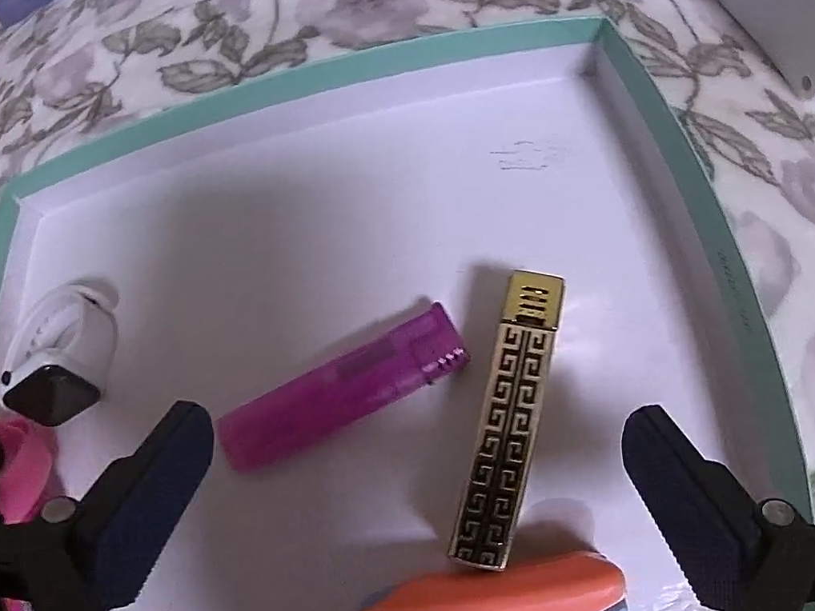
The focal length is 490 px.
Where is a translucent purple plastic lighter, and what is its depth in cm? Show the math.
Position in the image: (299, 414)
Opposite edges: (326, 364), (355, 420)
Span in the image = sqrt((355 - 326)^2 + (420 - 364)^2) = 63 px
Physical span ≈ 1.8 cm
Depth = focal length * physical span / span in the image = 490 * 1.8 / 63 = 14.0 cm
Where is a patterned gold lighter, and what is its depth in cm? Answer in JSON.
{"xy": [531, 309], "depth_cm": 12.8}
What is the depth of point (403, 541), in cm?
12.4
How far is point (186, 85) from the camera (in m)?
0.226
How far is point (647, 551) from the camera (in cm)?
11.2
